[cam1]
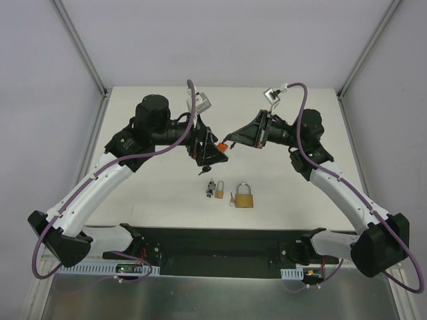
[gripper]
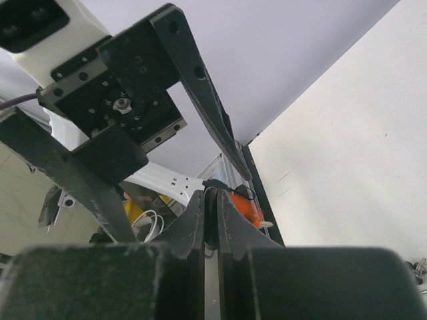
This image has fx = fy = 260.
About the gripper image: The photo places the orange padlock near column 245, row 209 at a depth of 62.4 centimetres.
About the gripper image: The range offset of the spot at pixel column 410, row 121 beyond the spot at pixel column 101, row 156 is 23.9 centimetres.
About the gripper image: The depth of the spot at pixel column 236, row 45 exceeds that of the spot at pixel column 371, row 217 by 28.1 centimetres.
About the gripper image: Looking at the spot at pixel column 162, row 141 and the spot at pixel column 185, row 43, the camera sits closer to the spot at pixel column 185, row 43.
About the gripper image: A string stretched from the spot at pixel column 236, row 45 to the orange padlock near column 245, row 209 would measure 43.2 centimetres.
